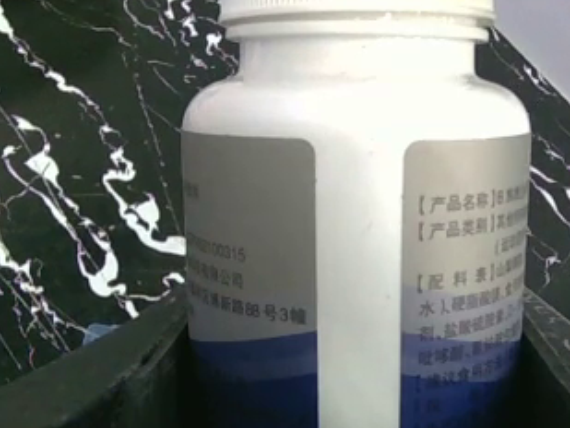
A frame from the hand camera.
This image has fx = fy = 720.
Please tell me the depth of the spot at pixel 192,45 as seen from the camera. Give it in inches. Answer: approximately 19.7 in
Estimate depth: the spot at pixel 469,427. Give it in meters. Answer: approximately 0.069 m
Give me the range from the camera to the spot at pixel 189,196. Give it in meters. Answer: approximately 0.099 m
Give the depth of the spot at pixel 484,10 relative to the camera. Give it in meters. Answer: approximately 0.092 m
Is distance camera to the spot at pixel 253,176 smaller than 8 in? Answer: yes
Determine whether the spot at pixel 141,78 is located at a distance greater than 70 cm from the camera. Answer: no
